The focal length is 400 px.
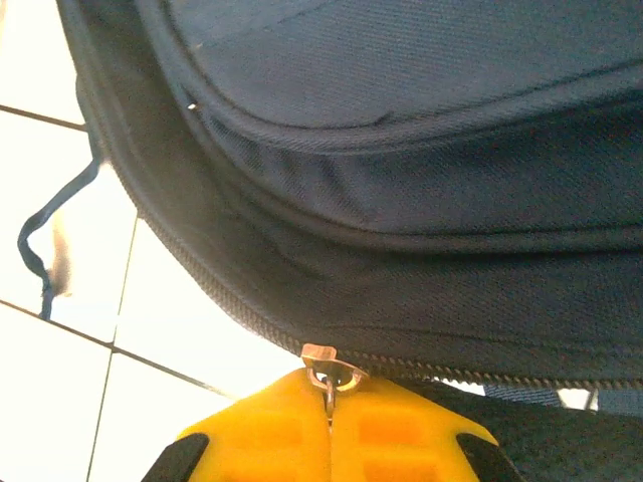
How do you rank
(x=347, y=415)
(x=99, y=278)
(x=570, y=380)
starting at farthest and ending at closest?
(x=99, y=278) → (x=570, y=380) → (x=347, y=415)

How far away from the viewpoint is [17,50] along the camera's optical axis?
19.6 cm

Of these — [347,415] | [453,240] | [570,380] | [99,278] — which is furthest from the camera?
[99,278]

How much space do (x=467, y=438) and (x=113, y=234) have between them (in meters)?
0.180

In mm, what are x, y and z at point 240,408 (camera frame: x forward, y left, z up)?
(71, 15, -29)

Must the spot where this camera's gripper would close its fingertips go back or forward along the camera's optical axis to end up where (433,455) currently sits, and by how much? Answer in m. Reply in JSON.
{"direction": "back", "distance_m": 0.036}

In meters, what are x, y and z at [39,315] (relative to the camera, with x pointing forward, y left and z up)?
(0.204, 0.146, -0.037)

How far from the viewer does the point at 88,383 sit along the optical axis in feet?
0.652

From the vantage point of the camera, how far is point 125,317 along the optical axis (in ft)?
0.624

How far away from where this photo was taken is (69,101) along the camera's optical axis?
0.624 ft

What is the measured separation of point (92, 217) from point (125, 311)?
48mm

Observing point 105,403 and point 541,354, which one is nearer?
point 541,354

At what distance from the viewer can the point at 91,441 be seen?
0.658 feet

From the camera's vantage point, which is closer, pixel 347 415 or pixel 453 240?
pixel 347 415

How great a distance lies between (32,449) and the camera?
21.1 cm

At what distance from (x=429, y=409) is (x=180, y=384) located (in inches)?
5.79

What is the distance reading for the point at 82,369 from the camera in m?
0.199

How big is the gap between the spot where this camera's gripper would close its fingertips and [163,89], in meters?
0.113

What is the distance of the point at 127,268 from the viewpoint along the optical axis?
18.8cm

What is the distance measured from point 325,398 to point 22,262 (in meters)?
0.204

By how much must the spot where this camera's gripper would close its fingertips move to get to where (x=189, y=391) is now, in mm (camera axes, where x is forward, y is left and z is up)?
(90, 63, -33)

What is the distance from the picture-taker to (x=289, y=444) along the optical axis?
0.062 m

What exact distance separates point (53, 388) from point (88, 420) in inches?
1.03

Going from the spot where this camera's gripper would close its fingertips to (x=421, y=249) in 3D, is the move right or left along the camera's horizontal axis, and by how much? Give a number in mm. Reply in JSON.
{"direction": "right", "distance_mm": 27}

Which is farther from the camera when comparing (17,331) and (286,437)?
(17,331)

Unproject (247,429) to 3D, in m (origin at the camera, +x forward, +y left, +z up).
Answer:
(0.067, 0.012, -0.031)
